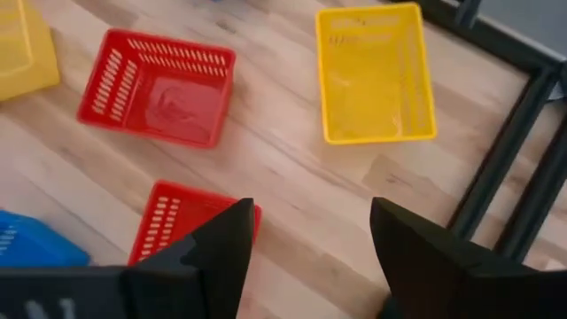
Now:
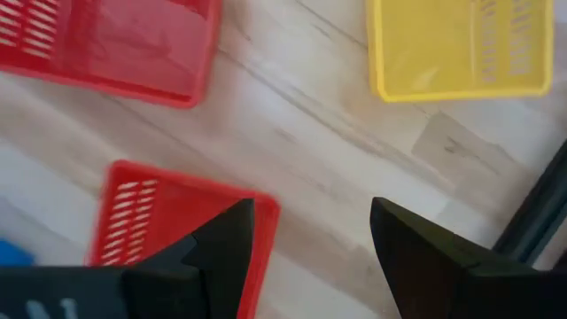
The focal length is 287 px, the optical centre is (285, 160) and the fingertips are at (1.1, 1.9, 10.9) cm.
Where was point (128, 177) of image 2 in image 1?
[164, 192]
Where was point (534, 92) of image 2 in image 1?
[428, 137]
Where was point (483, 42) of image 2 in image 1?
[403, 107]
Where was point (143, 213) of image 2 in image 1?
[170, 222]
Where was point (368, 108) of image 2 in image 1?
[329, 152]
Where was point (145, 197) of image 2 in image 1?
[173, 209]
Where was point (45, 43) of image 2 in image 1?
[121, 112]
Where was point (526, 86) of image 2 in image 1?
[425, 133]
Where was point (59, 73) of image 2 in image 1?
[125, 130]
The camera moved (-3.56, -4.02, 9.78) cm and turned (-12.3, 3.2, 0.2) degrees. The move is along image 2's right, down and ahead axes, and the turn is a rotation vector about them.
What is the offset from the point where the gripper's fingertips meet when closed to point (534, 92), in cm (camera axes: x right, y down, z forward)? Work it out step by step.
Match in image 1: (428, 137)
Lens distortion: small
Without the rotation = (428, 137) rotated by (12.3, -3.2, -0.2) degrees = (414, 74)
Disparity in x = 414 - 534 = -120 px
Pixels from centre = 414 - 285 = 129 px
Depth = (focal length * move right - pixels from centre * move ahead) / disparity = (287 * (-3.56) - 129 * 9.78) / (-120) = (-1021.72 - 1261.62) / (-120) = -2283.34 / (-120) = 19.0 cm
Right of the camera: about 16.7 cm
Down from the camera: about -4.6 cm
Offset = (right, down, depth) - fingertips = (16.7, -4.6, 19.0) - (1.1, 1.9, 10.9) = (15.6, -6.5, 8.1) cm
Would the fingertips close on that exact spot? no
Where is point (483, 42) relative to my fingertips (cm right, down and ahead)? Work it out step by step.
Match in image 1: (403, 107)
Lens distortion: small
Without the rotation = (403, 107) rotated by (12.3, -3.2, -0.2) degrees = (391, 41)
Disparity in x = 391 - 483 = -92 px
Pixels from centre = 391 - 285 = 106 px
Depth = (focal length * move right - pixels from centre * move ahead) / disparity = (287 * (-3.56) - 106 * 9.78) / (-92) = (-1021.72 - 1036.68) / (-92) = -2058.4 / (-92) = 22.4 cm
Right of the camera: about 15.6 cm
Down from the camera: about -9.3 cm
Offset = (right, down, depth) - fingertips = (15.6, -9.3, 22.4) - (1.1, 1.9, 10.9) = (14.5, -11.2, 11.5) cm
Would the fingertips close on that exact spot? no
